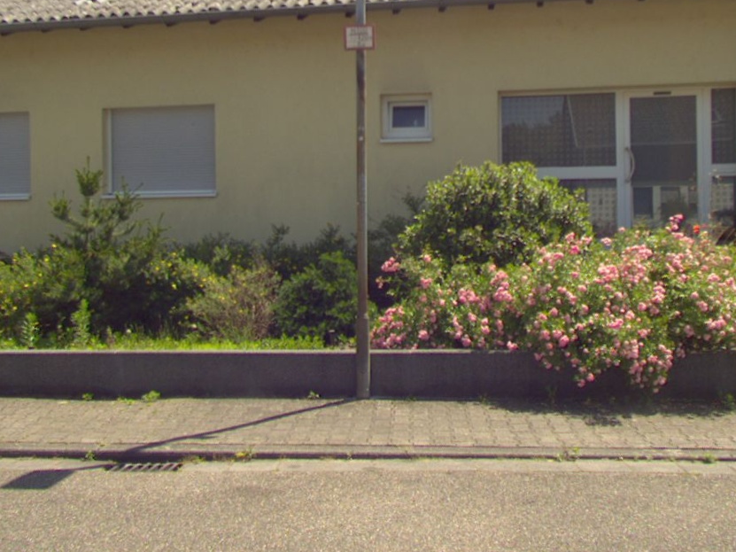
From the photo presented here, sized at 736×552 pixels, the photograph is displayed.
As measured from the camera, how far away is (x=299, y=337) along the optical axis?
8350mm

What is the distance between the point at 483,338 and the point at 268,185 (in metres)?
5.01

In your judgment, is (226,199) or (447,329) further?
(226,199)

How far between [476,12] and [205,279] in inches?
191

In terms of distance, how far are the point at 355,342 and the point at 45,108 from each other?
21.2 ft

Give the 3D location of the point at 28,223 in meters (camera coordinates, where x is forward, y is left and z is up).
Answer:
(12.20, 4.75, 0.70)

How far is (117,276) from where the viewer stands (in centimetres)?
927

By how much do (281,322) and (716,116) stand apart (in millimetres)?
6266

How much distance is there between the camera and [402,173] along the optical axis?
11248 mm

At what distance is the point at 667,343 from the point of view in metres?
6.84

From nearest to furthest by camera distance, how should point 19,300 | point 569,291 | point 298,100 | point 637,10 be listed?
point 569,291 → point 19,300 → point 637,10 → point 298,100

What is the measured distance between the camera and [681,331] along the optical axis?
23.5 ft

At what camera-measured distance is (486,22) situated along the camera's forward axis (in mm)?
11032

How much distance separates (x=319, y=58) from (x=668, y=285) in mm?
6096

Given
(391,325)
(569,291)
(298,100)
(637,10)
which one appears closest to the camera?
(569,291)

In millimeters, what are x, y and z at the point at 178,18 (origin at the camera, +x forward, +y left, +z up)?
(10847, 2382, 3150)

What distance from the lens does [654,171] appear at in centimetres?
1121

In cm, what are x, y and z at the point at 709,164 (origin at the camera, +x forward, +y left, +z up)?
(1104, -424, 136)

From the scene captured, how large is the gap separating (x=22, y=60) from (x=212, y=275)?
5.10 metres

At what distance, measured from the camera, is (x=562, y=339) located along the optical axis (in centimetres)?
712

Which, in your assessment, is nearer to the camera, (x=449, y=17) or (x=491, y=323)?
(x=491, y=323)

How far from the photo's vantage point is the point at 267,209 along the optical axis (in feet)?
38.1

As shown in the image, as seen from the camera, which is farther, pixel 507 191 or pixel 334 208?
pixel 334 208
